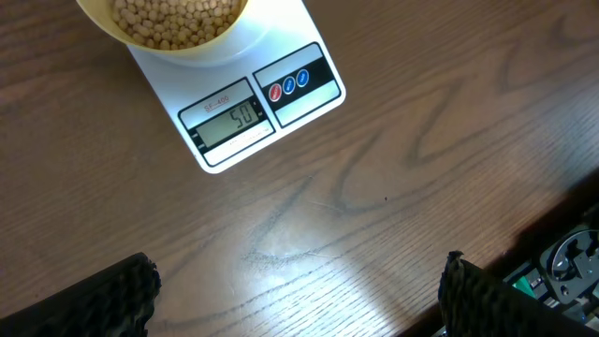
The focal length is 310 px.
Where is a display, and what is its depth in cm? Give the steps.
Position in the image: (234, 121)
Endpoints: (201, 137), (254, 110)
Size in pixels = √((254 - 201)² + (137 - 110)²) = 59 px
True size ≈ 5.1 cm
Depth = focal length × true size / size in pixels = 310 × 5.1 / 59 = 26.8 cm
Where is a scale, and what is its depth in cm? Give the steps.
Position in the image: (238, 103)
Endpoints: (168, 113), (318, 33)
Size in pixels = √((318 - 168)² + (113 - 33)²) = 170 px
True size ≈ 15.0 cm
Depth = focal length × true size / size in pixels = 310 × 15.0 / 170 = 27.4 cm
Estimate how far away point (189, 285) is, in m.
0.282
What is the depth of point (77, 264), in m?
0.263
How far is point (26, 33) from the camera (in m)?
0.252
